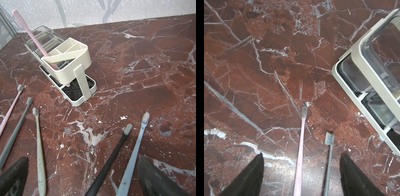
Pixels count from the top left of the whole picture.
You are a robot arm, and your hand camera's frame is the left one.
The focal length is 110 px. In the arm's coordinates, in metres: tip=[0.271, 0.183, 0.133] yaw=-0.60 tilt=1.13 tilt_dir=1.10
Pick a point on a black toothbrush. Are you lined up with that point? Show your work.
Black toothbrush: at (109, 161)
Going straight down, the gripper lands at: (101, 174)
Offset right in the picture ≈ 0.015 m
Offset up in the picture ≈ 0.019 m
Picture right, in the arm's axes = (cos(yaw), sin(yaw)) = (cos(-0.60), sin(-0.60)) = (0.825, -0.565)
Picture up, in the arm's axes = (-sin(yaw), cos(yaw)) = (0.565, 0.825)
Move = offset right × picture right + offset up × picture up = 0.015 × (0.825, -0.565) + 0.019 × (0.565, 0.825) = (0.023, 0.007) m
Target = tip + move = (0.271, 0.183) + (0.023, 0.007) = (0.294, 0.190) m
Distance to move = √(0.023² + 0.007²) = 0.024 m
Lined up (within 0.02 m)? 0.024 ≥ 0.02, so no
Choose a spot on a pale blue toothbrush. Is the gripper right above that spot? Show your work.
Pale blue toothbrush: at (134, 152)
Going straight down, the gripper lands at: (101, 174)
Offset right in the picture ≈ 0.061 m
Offset up in the picture ≈ 0.030 m
Picture right, in the arm's axes = (cos(yaw), sin(yaw)) = (cos(-0.60), sin(-0.60)) = (0.825, -0.565)
Picture up, in the arm's axes = (-sin(yaw), cos(yaw)) = (0.565, 0.825)
Move = offset right × picture right + offset up × picture up = 0.061 × (0.825, -0.565) + 0.030 × (0.565, 0.825) = (0.067, -0.010) m
Target = tip + move = (0.271, 0.183) + (0.067, -0.010) = (0.338, 0.173) m
Distance to move = √(0.067² + (-0.010)²) = 0.068 m
Lined up (within 0.02 m)? 0.068 ≥ 0.02, so no
